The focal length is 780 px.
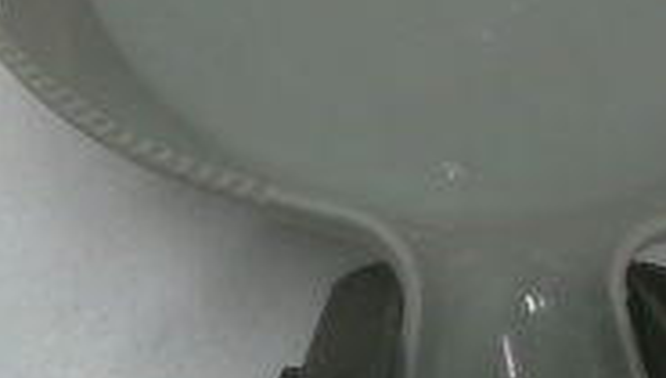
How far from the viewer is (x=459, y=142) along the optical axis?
155 millimetres

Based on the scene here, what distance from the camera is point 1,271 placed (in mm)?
142

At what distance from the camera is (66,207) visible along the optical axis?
14.8cm

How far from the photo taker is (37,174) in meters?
0.151

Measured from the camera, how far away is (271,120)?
15.7cm

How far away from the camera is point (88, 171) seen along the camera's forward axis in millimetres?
145

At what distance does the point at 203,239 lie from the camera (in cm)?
14.3
